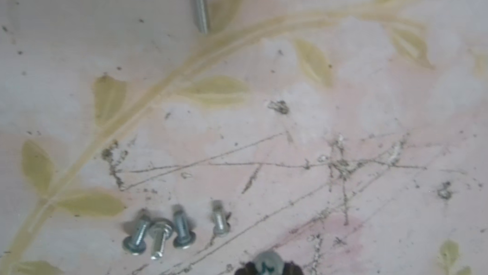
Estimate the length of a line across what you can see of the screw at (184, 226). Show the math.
Real span ≈ 1.7 cm
Opposite edges: (184, 248), (185, 213)
Apparent span = √((185 - 184)² + (248 - 213)²) = 35 px
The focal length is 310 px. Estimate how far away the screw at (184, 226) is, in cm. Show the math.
Distance = focal length × real span / apparent span = 310 × 1.7 / 35 = 15.1 cm
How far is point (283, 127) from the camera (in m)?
0.14
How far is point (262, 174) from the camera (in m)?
0.15
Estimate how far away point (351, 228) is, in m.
0.18
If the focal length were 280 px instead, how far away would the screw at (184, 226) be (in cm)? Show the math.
Distance = focal length × real span / apparent span = 280 × 1.7 / 35 = 13.6 cm
